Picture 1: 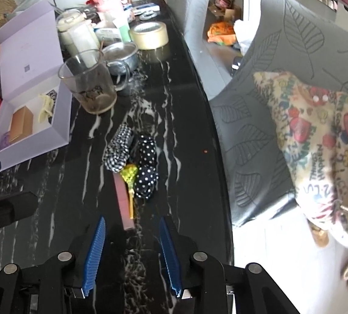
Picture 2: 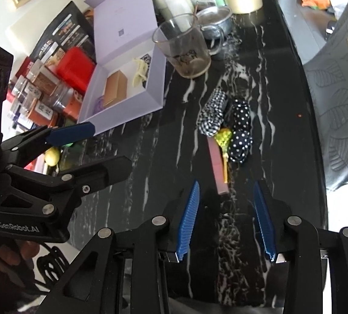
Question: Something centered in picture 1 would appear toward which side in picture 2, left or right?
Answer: right

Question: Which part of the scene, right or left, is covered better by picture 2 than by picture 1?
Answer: left

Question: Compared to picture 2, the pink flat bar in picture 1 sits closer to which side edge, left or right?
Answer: left

